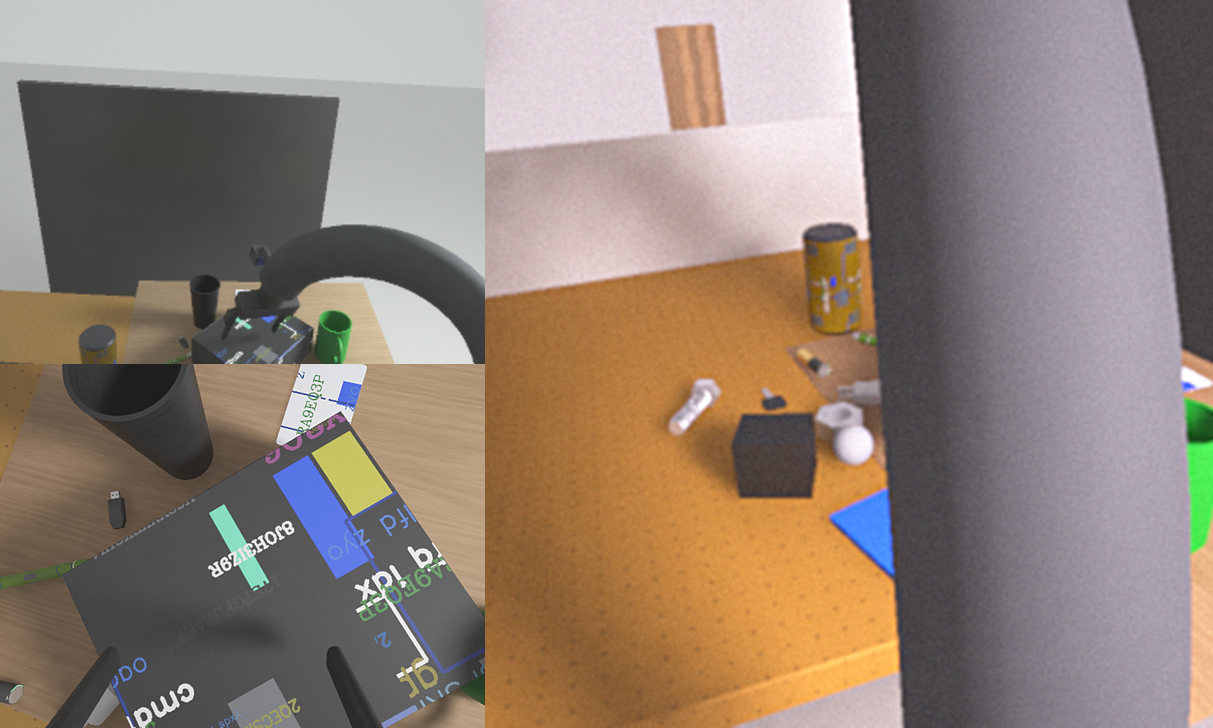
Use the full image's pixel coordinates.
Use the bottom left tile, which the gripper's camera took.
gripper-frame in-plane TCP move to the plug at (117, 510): Left: 96 millimeters / up: 53 millimeters
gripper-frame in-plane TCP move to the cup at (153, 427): Left: 37 millimeters / up: 108 millimeters
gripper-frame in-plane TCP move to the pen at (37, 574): Left: 159 millimeters / up: 2 millimeters
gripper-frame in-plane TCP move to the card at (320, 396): Right: 75 millimeters / up: 145 millimeters
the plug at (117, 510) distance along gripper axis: 124 millimeters
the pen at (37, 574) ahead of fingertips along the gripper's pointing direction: 106 millimeters
